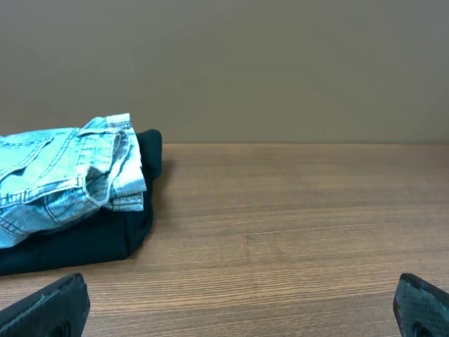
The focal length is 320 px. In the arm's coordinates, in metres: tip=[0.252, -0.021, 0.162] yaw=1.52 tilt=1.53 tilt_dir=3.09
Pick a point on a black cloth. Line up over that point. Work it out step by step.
Black cloth: at (103, 239)
Where the gripper would land: below the image
Offset right in the image: about -0.134 m
Offset up in the image: about 0.186 m
Image right, in the arm's axes = (cos(yaw), sin(yaw)) = (cos(1.52), sin(1.52)) = (0.051, 0.999)
Image up, in the arm's axes = (-sin(yaw), cos(yaw)) = (-0.999, 0.051)
Move = offset right * image right + offset up * image up = -0.134 * (0.051, 0.999) + 0.186 * (-0.999, 0.051) = (-0.193, -0.124) m
Goal = tip + move = (0.252, -0.021) + (-0.193, -0.124) = (0.059, -0.145) m
Distance to move = sqrt((-0.193)^2 + (-0.124)^2) = 0.229 m
Already lined up (within 0.02 m)? 0.229 >= 0.02, so no
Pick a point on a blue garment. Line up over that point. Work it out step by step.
Blue garment: at (51, 191)
Where the gripper would land: below the image
Offset right in the image: about -0.162 m
Offset up in the image: about 0.168 m
Image right, in the arm's axes = (cos(yaw), sin(yaw)) = (cos(1.52), sin(1.52)) = (0.051, 0.999)
Image up, in the arm's axes = (-sin(yaw), cos(yaw)) = (-0.999, 0.051)
Move = offset right * image right + offset up * image up = -0.162 * (0.051, 0.999) + 0.168 * (-0.999, 0.051) = (-0.176, -0.153) m
Goal = tip + move = (0.252, -0.021) + (-0.176, -0.153) = (0.076, -0.174) m
Distance to move = sqrt((-0.176)^2 + (-0.153)^2) = 0.233 m
Already lined up (within 0.02 m)? 0.233 >= 0.02, so no
